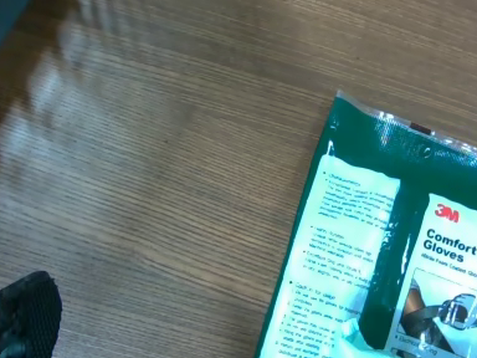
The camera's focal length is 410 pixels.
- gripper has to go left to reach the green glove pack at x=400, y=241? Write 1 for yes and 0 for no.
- 0
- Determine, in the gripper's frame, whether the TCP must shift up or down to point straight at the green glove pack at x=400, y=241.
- down
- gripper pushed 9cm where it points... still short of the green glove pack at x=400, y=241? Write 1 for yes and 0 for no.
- 1
